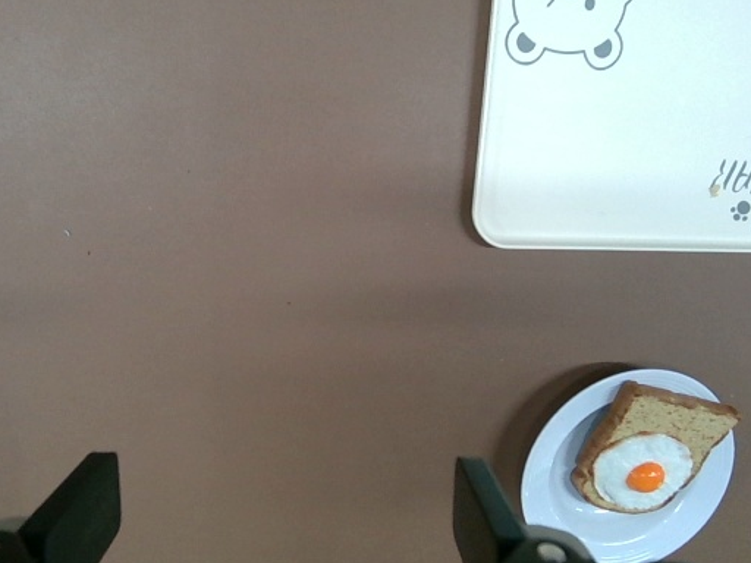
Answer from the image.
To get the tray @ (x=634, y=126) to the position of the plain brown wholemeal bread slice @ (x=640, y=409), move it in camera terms 0.012 meters right, 0.252 meters down and 0.011 meters forward.
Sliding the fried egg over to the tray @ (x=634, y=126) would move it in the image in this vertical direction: up.
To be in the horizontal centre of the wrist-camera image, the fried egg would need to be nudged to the left.
